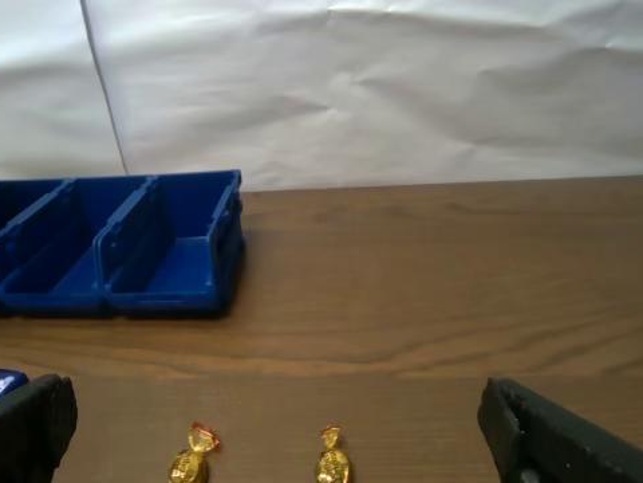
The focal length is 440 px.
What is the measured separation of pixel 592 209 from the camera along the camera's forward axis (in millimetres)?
536

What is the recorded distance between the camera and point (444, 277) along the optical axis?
0.43 m

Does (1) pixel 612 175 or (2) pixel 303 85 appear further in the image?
(1) pixel 612 175

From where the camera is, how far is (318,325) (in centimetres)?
37.3

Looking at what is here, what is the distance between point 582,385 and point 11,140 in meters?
0.71

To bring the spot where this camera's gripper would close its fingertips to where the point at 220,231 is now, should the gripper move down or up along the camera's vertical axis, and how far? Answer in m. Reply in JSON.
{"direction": "up", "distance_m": 0.040}

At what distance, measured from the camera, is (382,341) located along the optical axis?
13.99 inches

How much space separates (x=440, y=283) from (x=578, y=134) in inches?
12.62

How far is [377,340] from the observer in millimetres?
357

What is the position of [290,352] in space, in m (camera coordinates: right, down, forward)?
(-0.026, 0.088, 0.346)

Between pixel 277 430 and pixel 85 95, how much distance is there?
492 millimetres

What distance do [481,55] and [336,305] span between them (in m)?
0.35

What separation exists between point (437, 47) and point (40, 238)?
0.48m

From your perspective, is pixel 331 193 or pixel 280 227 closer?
pixel 280 227

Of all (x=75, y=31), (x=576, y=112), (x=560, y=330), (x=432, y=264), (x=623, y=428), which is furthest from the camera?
(x=576, y=112)

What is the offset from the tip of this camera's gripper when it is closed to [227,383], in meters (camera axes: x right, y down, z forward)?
(-0.062, 0.073, 0.220)

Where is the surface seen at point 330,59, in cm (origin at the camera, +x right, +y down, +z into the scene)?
(0.9, -21.8, 53.1)

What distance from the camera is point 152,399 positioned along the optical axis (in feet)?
1.00

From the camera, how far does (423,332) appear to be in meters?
0.36

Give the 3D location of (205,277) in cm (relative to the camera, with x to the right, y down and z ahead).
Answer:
(-11.7, 3.6, 43.1)

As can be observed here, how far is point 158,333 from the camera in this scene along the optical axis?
36.7 cm

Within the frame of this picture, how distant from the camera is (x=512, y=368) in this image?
0.33m

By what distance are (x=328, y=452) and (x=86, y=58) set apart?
0.53 meters

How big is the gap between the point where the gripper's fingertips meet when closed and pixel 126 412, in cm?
25.1

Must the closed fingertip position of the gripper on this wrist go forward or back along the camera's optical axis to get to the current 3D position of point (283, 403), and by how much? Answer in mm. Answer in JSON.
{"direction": "forward", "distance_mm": 205}

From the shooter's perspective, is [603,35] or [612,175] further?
[612,175]

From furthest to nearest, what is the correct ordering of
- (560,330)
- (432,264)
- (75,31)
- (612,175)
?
(612,175) > (75,31) > (432,264) > (560,330)
